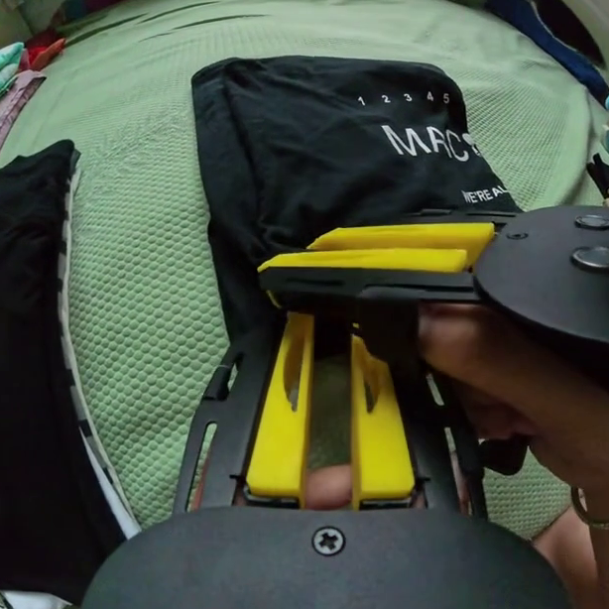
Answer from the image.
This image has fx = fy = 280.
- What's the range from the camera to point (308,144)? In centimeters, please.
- approximately 25.6 cm
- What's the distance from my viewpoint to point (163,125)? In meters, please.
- approximately 0.287 m
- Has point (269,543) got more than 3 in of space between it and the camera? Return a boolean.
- false
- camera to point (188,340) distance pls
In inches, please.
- approximately 8.3 in
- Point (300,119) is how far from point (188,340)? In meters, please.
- approximately 0.247 m
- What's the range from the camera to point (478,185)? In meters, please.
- approximately 0.275 m
